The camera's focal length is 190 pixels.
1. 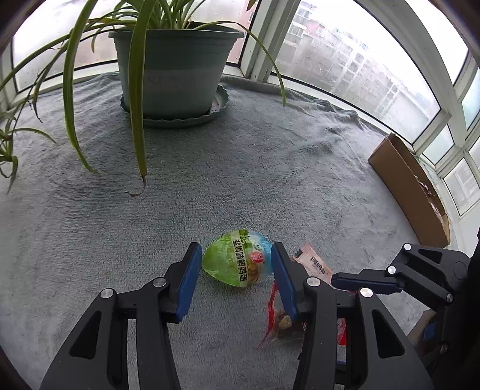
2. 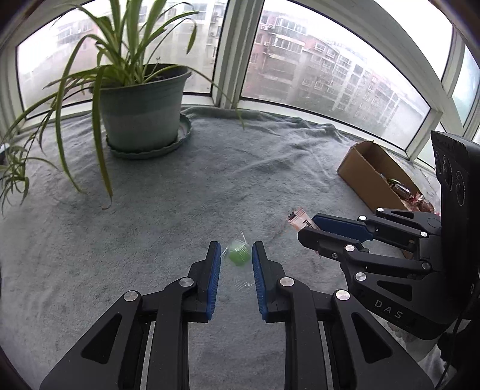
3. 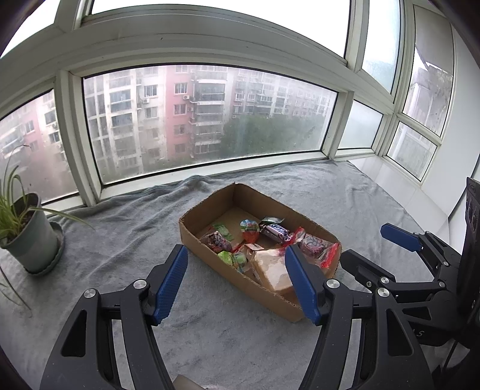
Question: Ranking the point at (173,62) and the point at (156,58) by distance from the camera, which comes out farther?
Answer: the point at (173,62)

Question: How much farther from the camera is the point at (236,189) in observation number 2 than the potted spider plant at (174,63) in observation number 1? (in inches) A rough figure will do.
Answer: 4 in

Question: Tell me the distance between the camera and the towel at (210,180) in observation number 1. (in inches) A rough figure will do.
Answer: about 6 in

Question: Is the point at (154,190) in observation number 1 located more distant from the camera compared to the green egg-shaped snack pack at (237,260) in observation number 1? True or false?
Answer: true

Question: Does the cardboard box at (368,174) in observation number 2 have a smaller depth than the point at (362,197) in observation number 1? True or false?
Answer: false

